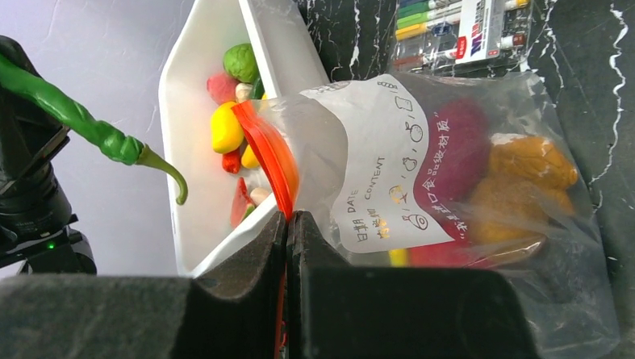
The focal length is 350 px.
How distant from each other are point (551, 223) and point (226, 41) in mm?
573

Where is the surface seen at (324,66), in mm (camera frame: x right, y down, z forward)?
(10, -169, 523)

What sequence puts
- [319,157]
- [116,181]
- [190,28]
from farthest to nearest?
[116,181]
[190,28]
[319,157]

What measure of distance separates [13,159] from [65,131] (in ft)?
0.149

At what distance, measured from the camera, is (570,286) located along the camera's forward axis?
0.258 m

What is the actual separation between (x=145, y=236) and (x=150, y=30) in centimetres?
42.4

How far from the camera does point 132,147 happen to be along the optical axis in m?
0.245

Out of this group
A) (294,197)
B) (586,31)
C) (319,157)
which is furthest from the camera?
(586,31)

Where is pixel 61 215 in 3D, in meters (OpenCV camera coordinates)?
(-0.253, 0.036, 0.336)

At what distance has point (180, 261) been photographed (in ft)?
1.683

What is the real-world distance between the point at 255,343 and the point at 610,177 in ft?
1.001

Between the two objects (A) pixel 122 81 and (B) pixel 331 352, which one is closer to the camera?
(B) pixel 331 352

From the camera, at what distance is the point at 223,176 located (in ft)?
2.086

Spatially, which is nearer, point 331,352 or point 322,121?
point 331,352

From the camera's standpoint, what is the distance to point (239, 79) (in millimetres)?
634

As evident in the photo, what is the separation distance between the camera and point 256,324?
68 millimetres

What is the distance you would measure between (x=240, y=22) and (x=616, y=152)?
54.9 cm

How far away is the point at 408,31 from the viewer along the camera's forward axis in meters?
0.404

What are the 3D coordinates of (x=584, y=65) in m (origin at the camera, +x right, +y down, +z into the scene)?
(0.213, -0.091, 0.281)

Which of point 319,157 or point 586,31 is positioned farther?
point 586,31

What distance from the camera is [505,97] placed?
29.8cm

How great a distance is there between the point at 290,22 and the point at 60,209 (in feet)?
1.244

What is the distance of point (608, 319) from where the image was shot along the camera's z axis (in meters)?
0.251
